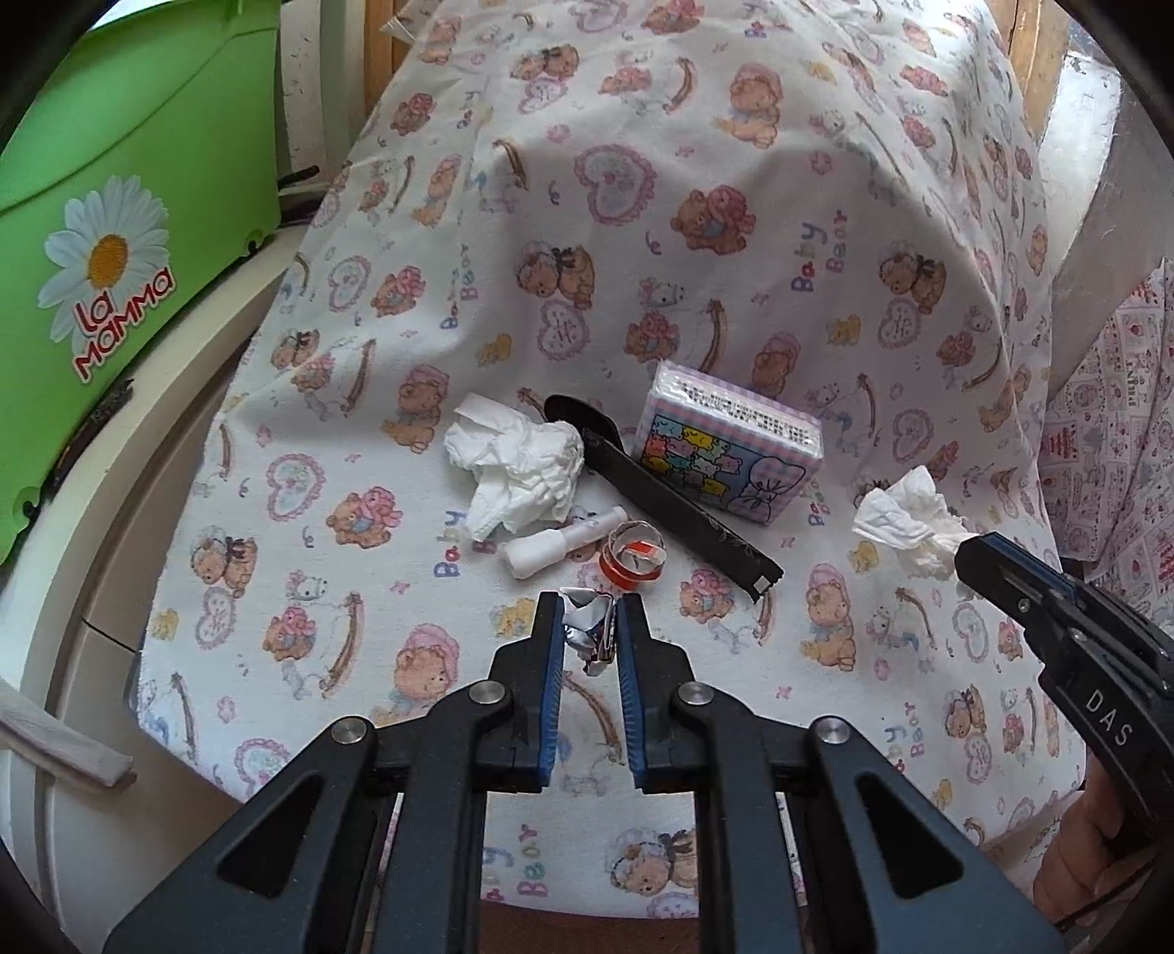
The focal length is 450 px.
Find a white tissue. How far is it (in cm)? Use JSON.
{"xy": [527, 465], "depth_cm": 17.8}
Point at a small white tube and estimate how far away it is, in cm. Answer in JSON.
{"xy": [527, 555], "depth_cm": 16.6}
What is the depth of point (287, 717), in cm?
12.3
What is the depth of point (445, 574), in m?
0.168
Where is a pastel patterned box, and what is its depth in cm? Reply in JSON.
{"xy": [727, 445], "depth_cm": 16.5}
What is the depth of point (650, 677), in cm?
8.2
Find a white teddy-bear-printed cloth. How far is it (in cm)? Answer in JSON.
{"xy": [797, 200], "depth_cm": 13.9}
